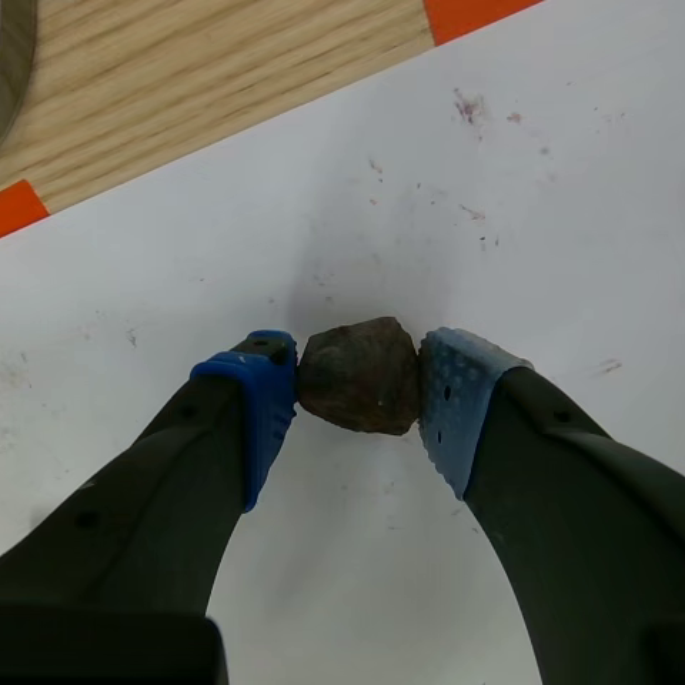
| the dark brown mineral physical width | 2.7 cm |
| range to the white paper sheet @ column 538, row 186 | 10.8 cm |
